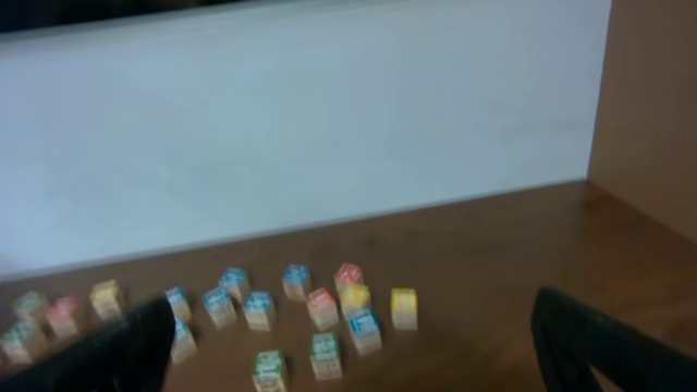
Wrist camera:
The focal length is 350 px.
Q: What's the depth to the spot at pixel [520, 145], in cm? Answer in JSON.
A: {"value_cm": 65.4}
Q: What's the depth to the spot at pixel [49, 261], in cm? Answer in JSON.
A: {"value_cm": 63.2}
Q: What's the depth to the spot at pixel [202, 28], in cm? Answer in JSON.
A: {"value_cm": 50.1}
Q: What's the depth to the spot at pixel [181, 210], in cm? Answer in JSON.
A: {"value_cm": 62.1}
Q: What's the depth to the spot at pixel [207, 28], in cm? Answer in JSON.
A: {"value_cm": 50.2}
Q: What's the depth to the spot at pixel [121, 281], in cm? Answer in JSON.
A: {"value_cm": 58.9}
